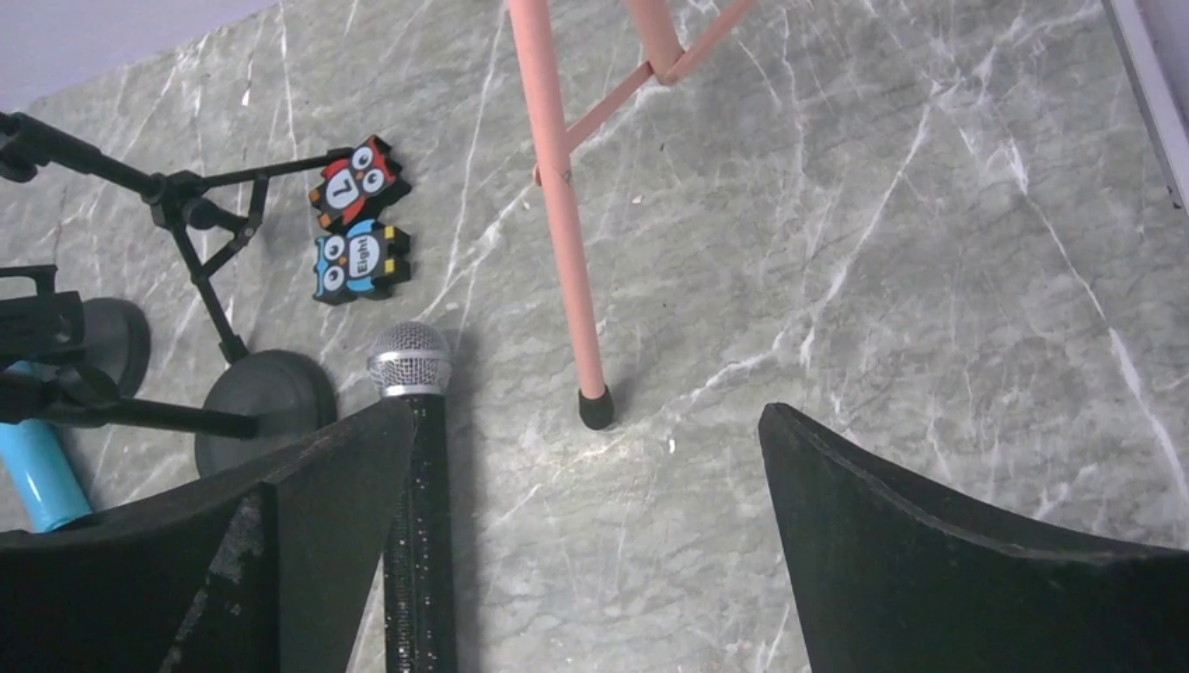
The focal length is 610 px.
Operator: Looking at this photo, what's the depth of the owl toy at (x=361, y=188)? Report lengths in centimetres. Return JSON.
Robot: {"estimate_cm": 43}
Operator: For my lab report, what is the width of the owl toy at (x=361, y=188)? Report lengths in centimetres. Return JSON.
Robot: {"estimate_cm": 7}
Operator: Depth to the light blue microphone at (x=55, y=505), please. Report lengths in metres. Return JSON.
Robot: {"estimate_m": 0.45}
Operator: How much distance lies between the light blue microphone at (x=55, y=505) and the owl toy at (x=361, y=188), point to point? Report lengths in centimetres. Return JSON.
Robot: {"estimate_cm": 33}
